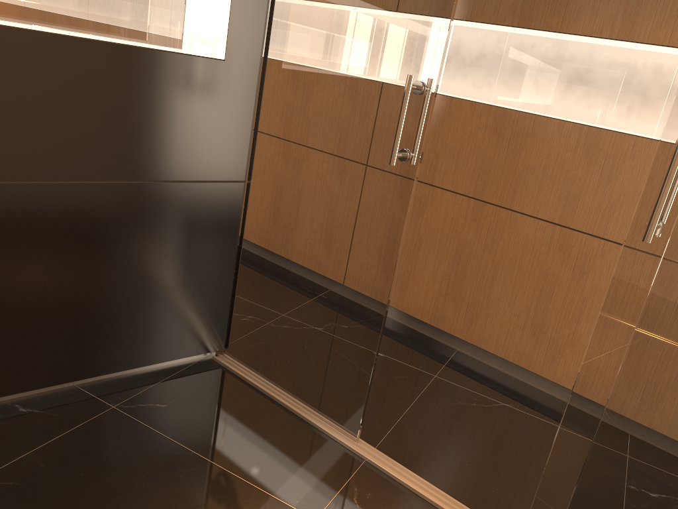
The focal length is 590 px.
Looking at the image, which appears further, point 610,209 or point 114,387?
point 610,209

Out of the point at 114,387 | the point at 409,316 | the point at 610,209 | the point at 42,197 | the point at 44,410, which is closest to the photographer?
the point at 42,197

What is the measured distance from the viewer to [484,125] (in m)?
3.23

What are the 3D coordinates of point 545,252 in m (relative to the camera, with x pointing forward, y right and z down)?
(3.12, 1.10, -0.01)

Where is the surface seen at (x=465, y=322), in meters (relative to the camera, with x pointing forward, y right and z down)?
(3.47, 0.75, 0.40)

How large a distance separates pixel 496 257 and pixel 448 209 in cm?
39

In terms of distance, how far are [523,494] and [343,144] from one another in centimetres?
161

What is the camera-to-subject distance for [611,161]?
286 cm

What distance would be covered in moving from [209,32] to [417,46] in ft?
2.82

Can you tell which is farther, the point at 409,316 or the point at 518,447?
the point at 409,316

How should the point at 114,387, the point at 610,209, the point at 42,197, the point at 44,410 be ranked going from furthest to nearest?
the point at 610,209 → the point at 114,387 → the point at 44,410 → the point at 42,197

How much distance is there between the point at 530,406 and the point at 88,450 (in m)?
2.16

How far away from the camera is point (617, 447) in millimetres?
1818

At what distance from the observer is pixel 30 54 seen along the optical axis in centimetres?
197

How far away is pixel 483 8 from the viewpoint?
313 cm

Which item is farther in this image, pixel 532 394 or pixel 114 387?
pixel 532 394

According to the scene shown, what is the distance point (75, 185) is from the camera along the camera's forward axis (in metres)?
2.22

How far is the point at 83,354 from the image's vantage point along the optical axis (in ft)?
8.18

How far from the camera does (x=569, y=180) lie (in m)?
2.99

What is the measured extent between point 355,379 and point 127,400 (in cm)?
99

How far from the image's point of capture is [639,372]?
1744mm

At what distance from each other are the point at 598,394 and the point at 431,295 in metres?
1.76

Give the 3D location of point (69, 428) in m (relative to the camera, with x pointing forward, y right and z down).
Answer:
(2.31, -1.06, 0.68)
